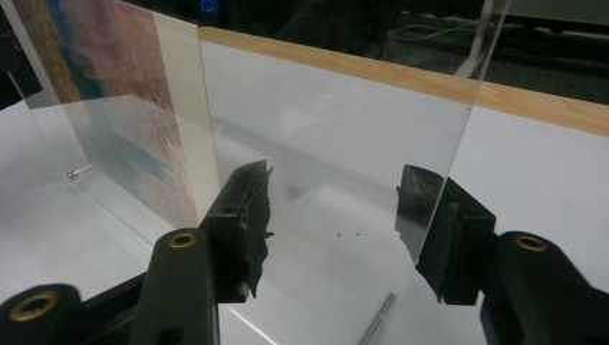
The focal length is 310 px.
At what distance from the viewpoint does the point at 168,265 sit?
62 millimetres

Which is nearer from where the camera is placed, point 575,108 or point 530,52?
point 575,108

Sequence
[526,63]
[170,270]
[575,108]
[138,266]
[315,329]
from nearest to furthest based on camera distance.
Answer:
[170,270], [315,329], [138,266], [575,108], [526,63]

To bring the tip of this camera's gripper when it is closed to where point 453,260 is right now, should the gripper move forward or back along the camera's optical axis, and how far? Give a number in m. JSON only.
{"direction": "back", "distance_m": 0.038}

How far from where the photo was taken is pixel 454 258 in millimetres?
74

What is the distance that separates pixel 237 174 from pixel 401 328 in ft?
0.53

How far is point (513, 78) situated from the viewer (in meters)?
1.52

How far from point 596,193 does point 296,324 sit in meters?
0.26

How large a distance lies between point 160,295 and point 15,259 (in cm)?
30.3

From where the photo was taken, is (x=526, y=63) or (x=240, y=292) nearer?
(x=240, y=292)

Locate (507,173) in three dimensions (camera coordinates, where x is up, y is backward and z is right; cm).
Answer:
(-0.1, -27.0, 17.7)

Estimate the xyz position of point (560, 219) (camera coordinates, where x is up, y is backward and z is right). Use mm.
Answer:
(-36, -235, 195)

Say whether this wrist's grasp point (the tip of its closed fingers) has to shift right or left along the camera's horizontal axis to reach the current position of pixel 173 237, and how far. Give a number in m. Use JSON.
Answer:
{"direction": "left", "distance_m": 0.039}

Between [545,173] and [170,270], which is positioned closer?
[170,270]

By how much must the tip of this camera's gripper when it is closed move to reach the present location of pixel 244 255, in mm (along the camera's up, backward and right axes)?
(-14, 36, -23)

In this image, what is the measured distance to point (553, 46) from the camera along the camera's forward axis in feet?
5.37

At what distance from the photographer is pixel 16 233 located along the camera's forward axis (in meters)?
0.28

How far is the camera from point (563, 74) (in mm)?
1502

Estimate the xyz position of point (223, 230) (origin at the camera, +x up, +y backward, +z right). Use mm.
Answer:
(-14, -74, -19)

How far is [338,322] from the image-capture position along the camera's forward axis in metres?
0.20

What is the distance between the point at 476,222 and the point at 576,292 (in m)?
0.02

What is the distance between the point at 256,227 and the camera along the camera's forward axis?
0.280ft

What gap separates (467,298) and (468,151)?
0.817 ft

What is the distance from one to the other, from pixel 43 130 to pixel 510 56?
6.564 ft

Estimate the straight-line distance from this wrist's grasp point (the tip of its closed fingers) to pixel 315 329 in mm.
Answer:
128

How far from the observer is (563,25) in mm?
1616

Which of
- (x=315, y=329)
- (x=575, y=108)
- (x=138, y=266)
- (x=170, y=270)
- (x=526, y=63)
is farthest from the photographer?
(x=526, y=63)
